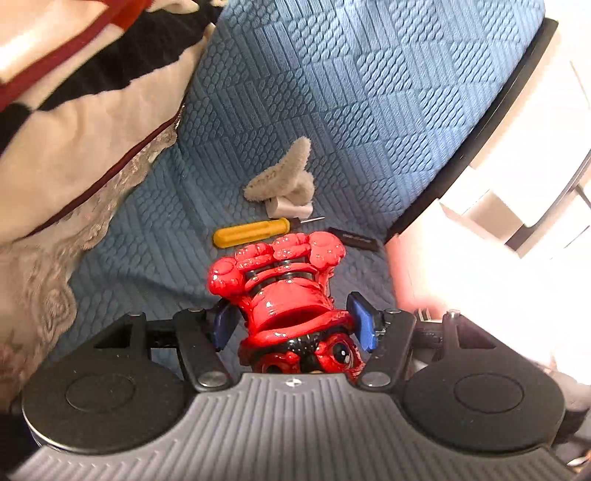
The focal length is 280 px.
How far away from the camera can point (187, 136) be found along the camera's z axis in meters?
0.325

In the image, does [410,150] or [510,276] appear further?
[510,276]

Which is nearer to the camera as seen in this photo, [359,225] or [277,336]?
[277,336]

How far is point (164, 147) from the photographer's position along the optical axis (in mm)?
304

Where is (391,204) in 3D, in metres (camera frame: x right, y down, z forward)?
(0.143, -0.043, 0.402)

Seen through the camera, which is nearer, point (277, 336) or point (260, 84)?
point (277, 336)

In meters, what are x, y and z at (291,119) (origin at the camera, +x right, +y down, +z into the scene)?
(-0.006, -0.142, 0.328)

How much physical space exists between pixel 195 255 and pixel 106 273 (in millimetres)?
92

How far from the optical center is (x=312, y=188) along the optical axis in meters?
0.328

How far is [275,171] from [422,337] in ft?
0.892

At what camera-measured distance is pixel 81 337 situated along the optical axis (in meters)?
0.157

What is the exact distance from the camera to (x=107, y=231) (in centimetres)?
22.5

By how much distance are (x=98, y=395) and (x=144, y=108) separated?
0.812 feet

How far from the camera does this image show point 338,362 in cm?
10.1

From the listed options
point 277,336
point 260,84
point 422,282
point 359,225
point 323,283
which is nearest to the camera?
point 277,336

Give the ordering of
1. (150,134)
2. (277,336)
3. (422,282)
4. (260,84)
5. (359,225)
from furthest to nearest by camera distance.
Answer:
(359,225) → (422,282) → (260,84) → (150,134) → (277,336)

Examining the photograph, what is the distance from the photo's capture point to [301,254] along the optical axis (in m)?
0.120

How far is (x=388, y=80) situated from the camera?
290 millimetres

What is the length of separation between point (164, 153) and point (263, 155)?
0.432 feet

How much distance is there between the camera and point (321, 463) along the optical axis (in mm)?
37

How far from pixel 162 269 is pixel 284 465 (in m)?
0.232

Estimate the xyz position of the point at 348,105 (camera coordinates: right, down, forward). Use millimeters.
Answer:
(65, -158, 314)

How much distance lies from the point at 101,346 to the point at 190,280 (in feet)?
0.582
